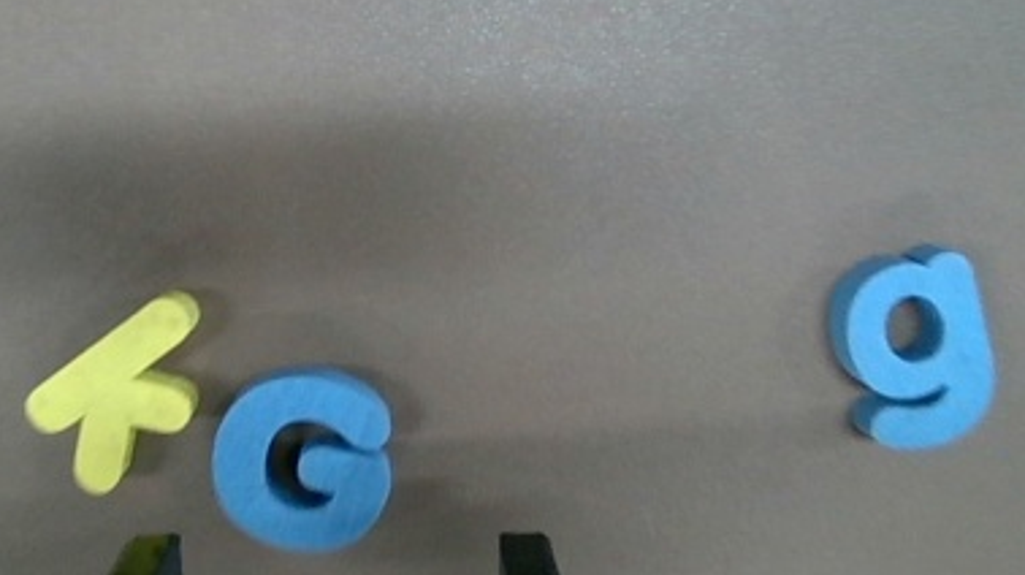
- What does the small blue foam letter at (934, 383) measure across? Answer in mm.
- 25 millimeters
